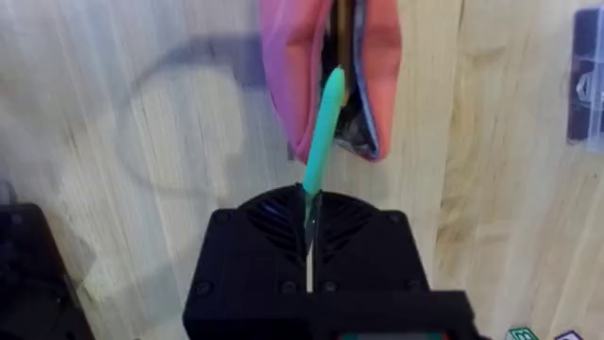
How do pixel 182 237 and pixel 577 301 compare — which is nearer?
pixel 182 237

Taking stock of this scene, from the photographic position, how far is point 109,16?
26.1 cm

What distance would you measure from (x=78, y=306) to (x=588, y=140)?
534mm

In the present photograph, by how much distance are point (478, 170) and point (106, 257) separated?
38.7 cm

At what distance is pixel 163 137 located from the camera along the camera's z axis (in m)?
0.30

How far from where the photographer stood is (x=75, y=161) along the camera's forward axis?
302 millimetres

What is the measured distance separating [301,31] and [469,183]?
25.2 centimetres

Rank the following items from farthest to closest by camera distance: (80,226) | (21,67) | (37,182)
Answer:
(80,226), (37,182), (21,67)

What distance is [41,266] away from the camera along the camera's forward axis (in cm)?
32.8

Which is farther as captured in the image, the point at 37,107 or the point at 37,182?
the point at 37,182

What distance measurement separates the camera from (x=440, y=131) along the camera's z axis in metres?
0.33

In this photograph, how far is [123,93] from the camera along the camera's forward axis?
284 millimetres

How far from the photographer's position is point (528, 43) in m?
0.31

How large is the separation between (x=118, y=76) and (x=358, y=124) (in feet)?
0.64

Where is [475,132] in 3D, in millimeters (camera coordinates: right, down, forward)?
(166, -32, 339)

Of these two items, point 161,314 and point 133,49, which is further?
point 161,314

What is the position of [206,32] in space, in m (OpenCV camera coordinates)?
(-0.079, -0.105, 0.274)

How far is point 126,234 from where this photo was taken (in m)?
0.34

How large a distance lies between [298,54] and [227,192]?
6.51 inches

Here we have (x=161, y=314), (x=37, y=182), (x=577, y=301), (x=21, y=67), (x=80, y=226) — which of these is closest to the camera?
(x=21, y=67)

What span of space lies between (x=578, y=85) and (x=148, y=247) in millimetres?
433

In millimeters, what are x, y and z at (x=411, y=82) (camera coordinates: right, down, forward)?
(95, -74, 311)

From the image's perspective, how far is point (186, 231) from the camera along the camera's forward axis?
0.34m
